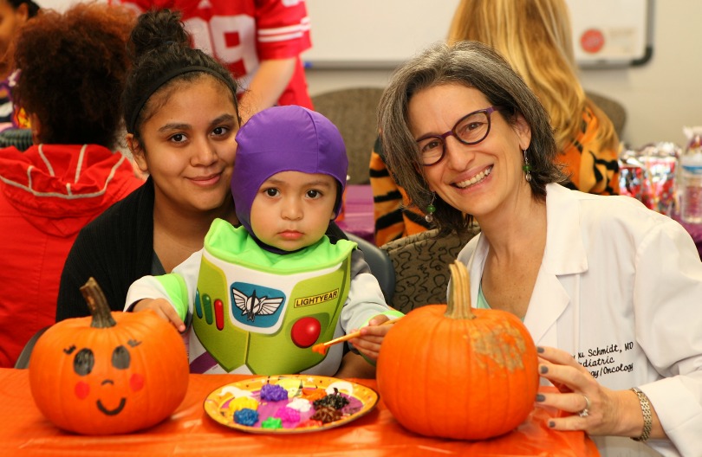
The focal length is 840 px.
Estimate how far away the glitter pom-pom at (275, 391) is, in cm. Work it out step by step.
Endpoints: (260, 392), (287, 393)
Actual span ≈ 5.4 cm
Span in pixels = √((287 − 260)² + (393 − 392)²) = 27 px
Distance = focal length × actual span ÷ span in pixels = 840 × 5.4 ÷ 27 = 168.0 cm
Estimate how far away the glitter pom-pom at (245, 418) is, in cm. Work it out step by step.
Endpoints: (233, 417), (258, 417)
Actual span ≈ 4.6 cm
Span in pixels = 258 − 233 = 25 px
Distance = focal length × actual span ÷ span in pixels = 840 × 4.6 ÷ 25 = 154.6 cm
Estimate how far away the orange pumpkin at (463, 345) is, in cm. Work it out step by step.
Endpoints: (402, 317), (516, 428)
Actual span ≈ 27.7 cm
Span in pixels = √((516 − 402)² + (428 − 317)²) = 159 px
Distance = focal length × actual span ÷ span in pixels = 840 × 27.7 ÷ 159 = 146.3 cm
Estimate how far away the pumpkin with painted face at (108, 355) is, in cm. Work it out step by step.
Endpoints: (28, 365), (188, 365)
Actual span ≈ 28.5 cm
Span in pixels = 188 − 28 = 160 px
Distance = focal length × actual span ÷ span in pixels = 840 × 28.5 ÷ 160 = 149.6 cm
